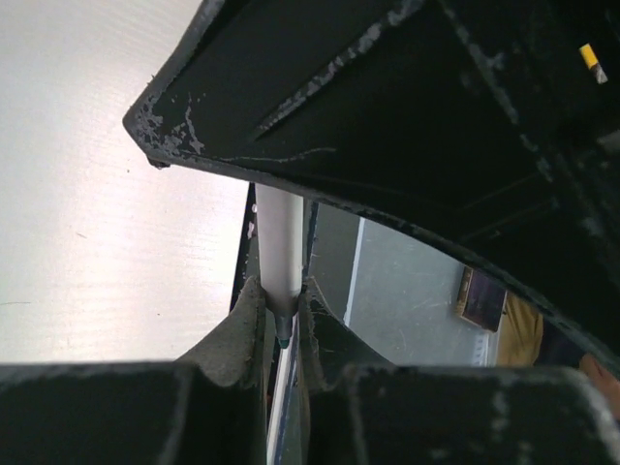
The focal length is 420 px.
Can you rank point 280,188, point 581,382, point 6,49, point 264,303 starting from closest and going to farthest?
point 581,382 → point 280,188 → point 264,303 → point 6,49

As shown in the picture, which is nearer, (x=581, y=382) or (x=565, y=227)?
(x=581, y=382)

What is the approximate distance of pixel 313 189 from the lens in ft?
0.29

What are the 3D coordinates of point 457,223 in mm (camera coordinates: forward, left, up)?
(75, -26, 2)

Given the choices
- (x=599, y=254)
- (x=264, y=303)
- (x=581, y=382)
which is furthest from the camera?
(x=264, y=303)

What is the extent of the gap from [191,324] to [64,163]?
11.6cm

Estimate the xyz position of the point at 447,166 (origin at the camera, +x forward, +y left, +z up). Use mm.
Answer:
(70, -23, 11)

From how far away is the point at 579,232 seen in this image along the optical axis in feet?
0.21

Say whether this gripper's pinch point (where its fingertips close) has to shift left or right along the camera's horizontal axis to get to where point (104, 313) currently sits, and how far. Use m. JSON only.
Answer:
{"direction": "left", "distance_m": 0.097}

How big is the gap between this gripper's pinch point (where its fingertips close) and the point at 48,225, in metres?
0.12

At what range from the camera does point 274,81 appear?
3.06 inches

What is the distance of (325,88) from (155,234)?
7.05 inches

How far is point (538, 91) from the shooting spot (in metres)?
0.05

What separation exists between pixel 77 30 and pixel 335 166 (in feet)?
0.57

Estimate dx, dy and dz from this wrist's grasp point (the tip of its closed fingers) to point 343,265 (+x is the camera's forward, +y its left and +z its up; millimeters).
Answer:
(206, -37, -10)

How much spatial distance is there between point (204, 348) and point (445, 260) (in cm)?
46.1

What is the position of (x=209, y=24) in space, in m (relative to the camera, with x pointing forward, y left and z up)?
(0.075, 0.018, 0.038)

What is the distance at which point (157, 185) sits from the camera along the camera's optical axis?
0.23 meters

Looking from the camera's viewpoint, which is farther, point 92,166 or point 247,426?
point 92,166

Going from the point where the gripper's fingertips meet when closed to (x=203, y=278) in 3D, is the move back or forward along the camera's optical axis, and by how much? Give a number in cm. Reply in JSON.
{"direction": "forward", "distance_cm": 10.5}

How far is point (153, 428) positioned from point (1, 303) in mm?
190

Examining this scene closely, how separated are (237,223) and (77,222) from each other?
0.10 m

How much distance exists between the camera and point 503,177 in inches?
2.60

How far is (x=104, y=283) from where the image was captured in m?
0.21

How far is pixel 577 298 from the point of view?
0.07 meters

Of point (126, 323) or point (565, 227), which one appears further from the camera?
point (126, 323)

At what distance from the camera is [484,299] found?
1.963 feet
